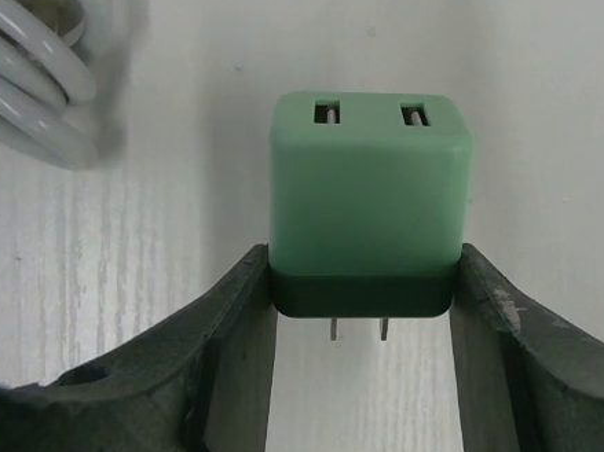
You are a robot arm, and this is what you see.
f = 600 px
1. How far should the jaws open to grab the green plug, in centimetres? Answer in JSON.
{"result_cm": 3.8}
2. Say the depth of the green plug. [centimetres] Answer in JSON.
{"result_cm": 11.1}
